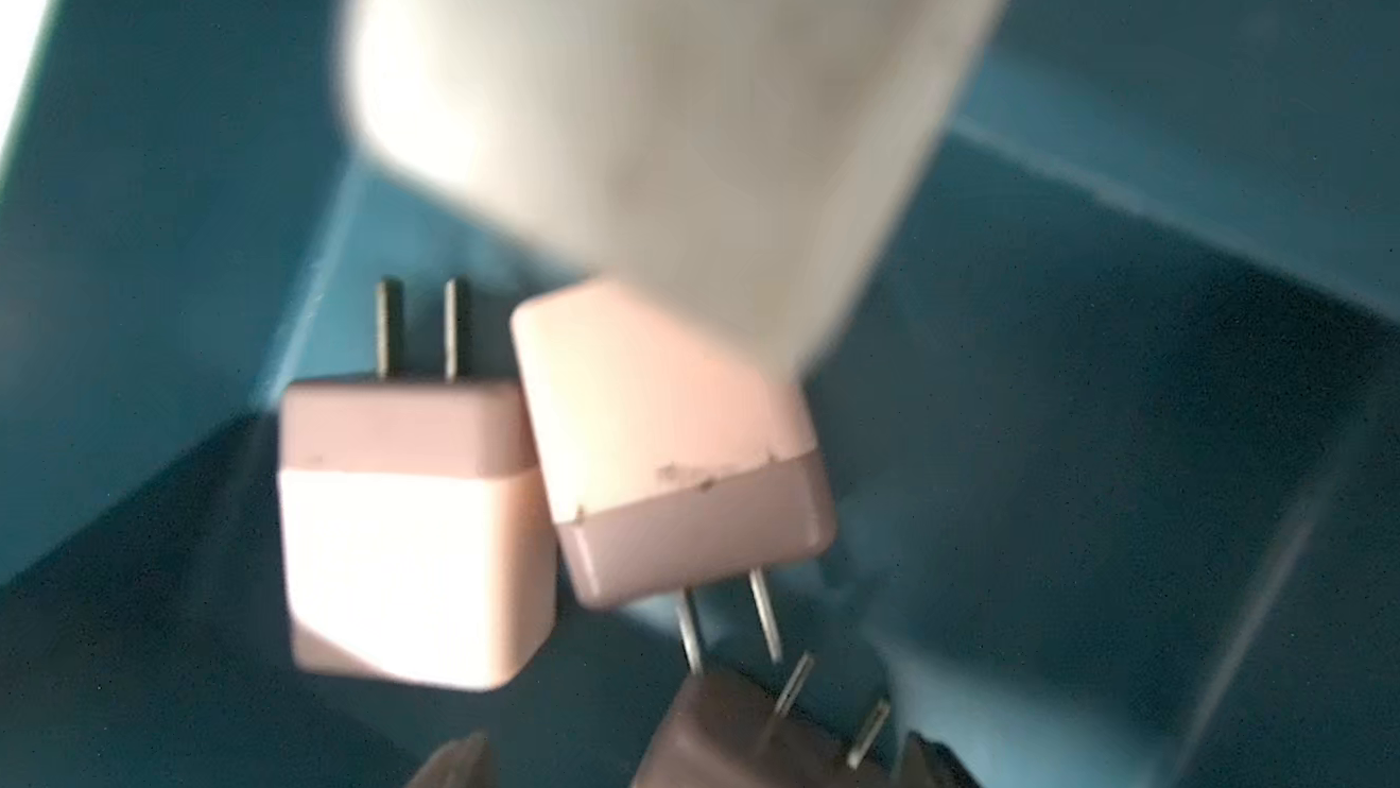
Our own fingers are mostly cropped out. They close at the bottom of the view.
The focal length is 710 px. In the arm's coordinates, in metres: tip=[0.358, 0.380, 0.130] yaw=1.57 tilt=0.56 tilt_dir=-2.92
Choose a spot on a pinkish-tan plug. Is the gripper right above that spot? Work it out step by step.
Pinkish-tan plug: at (419, 550)
Going straight down, the gripper lands at: (711, 750)
Offset right in the image ≈ -0.043 m
Offset up in the image ≈ 0.026 m
Image right, in the arm's axes = (cos(yaw), sin(yaw)) = (cos(1.57), sin(1.57)) = (0.001, 1.000)
Image up, in the arm's axes = (-sin(yaw), cos(yaw)) = (-1.000, 0.001)
Move = offset right × image right + offset up × image up = -0.043 × (0.001, 1.000) + 0.026 × (-1.000, 0.001) = (-0.026, -0.043) m
Goal = tip + move = (0.358, 0.380) + (-0.026, -0.043) = (0.332, 0.337) m
Length of the move = √((-0.026)² + (-0.043)²) = 0.050 m
Lined up (within 0.02 m)? 0.050 ≥ 0.02, so no
